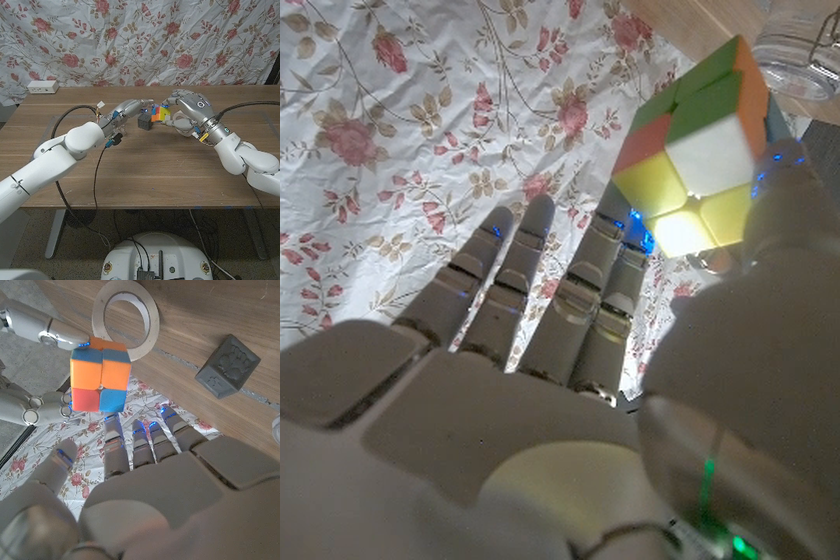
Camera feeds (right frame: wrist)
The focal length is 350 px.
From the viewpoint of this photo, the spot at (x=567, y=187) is 64.2 cm away.
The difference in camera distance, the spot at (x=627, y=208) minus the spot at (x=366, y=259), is -40.2 cm.
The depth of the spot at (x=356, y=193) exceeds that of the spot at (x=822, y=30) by 26.0 cm.
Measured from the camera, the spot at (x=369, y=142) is 48.0 cm away.
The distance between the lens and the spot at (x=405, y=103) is 47.8 cm.
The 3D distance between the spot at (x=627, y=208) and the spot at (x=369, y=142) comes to 46.5 cm.
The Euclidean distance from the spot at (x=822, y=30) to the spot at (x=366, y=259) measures 58.1 cm.
